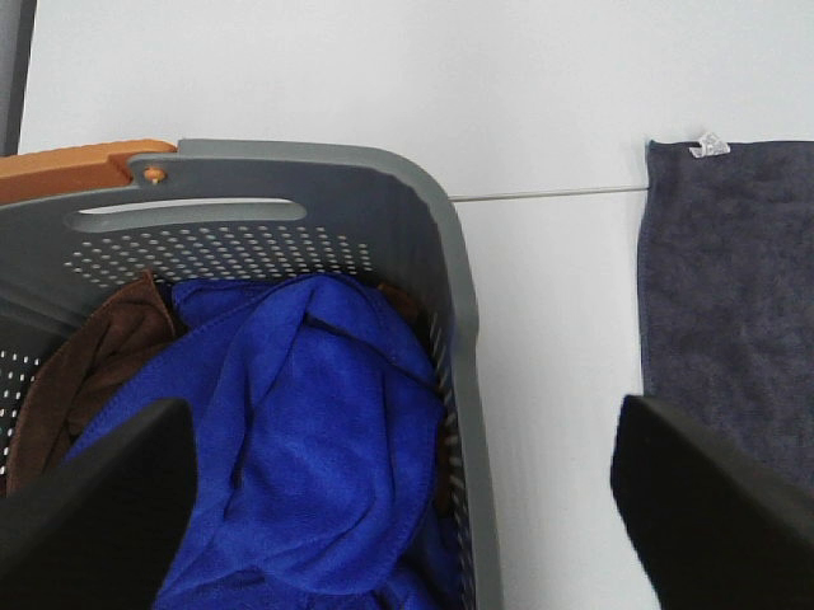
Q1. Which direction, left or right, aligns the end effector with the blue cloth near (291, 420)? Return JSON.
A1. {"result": "left"}

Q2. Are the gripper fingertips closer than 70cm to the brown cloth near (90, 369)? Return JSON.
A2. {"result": true}

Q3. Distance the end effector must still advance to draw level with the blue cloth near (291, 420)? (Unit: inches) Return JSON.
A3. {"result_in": 8}

